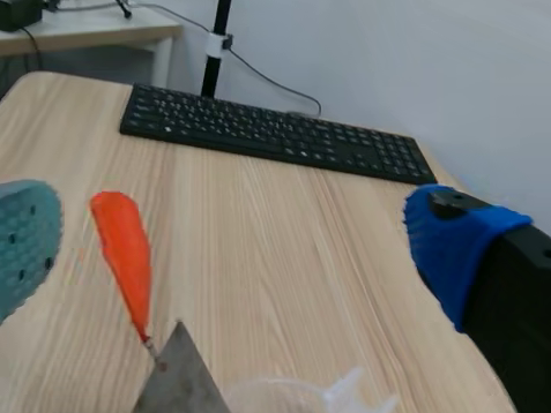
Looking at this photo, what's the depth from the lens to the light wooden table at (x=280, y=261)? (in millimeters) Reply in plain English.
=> From the lens, the light wooden table at (x=280, y=261) is about 417mm away.
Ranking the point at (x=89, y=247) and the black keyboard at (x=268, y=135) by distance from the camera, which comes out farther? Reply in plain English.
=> Of the point at (x=89, y=247) and the black keyboard at (x=268, y=135), the one with the larger depth is the black keyboard at (x=268, y=135).
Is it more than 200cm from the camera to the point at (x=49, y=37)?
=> No
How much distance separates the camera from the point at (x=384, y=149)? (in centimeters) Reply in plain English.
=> The distance from the camera to the point at (x=384, y=149) is 64.2cm.
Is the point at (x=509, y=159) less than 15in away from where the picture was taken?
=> No
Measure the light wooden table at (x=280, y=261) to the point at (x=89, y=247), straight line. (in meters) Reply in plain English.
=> The 3D distance between the light wooden table at (x=280, y=261) and the point at (x=89, y=247) comes to 0.164m.
